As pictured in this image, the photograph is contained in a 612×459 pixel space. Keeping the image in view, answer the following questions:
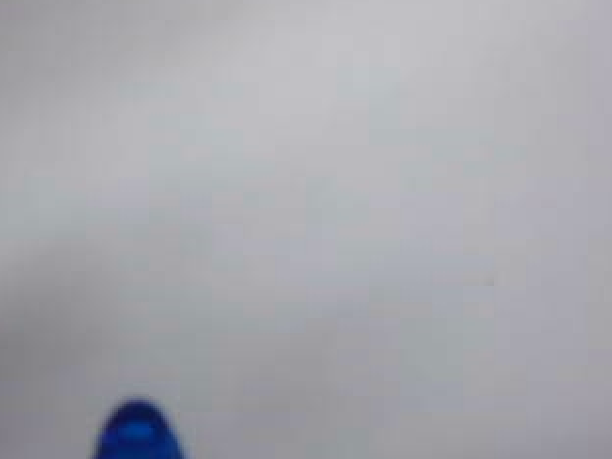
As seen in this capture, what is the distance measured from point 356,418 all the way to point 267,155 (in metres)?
0.043

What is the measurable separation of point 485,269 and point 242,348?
0.038m

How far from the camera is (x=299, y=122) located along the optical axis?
0.125 m

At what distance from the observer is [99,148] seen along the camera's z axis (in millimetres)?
121

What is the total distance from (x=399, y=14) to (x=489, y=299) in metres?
0.045

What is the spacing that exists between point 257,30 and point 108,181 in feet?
0.095

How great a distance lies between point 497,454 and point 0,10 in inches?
3.88

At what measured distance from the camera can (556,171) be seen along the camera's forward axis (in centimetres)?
13.4

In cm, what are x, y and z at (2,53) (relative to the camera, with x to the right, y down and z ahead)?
(-4.0, -2.3, 11.6)

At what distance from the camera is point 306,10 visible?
0.400 ft

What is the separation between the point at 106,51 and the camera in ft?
0.388

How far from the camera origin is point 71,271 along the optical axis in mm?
124

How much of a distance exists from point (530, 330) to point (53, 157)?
0.076m

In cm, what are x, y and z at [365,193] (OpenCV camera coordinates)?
(0.9, -0.5, 12.9)

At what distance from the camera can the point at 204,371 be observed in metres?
0.131

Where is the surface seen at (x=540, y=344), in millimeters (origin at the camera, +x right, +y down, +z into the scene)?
(36, 18, 140)

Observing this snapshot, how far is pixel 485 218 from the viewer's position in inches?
5.26

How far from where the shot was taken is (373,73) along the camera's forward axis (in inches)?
4.95
